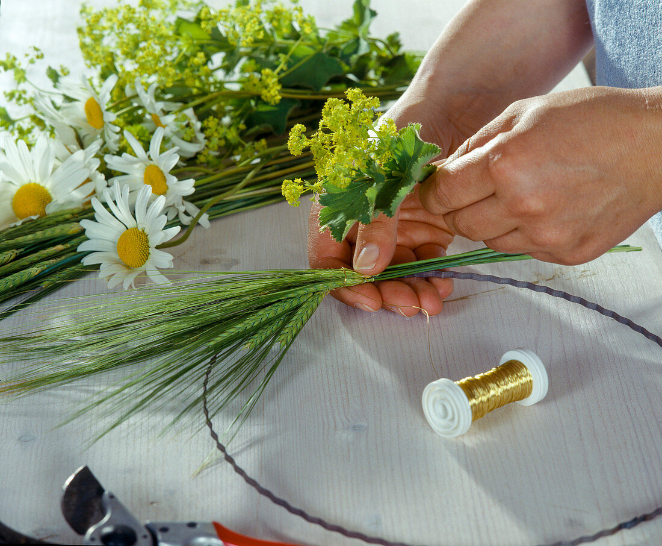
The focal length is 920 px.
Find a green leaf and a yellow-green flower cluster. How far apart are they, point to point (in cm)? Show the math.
Green leaf: pixel (378, 185), depth ≈ 42.7 cm
Yellow-green flower cluster: pixel (345, 138), depth ≈ 42.0 cm
Gap in the image plane ≈ 2.6 cm
Depth gap = 42.7 − 42.0 = 0.7 cm
Total distance = √(gap in the image plane² + depth gap²) = √(2.6² + 0.7²) = 2.7 cm
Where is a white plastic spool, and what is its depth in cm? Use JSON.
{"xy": [457, 402], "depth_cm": 42.3}
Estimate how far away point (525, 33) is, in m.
0.61
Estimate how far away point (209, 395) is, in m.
0.46
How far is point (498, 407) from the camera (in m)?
0.44
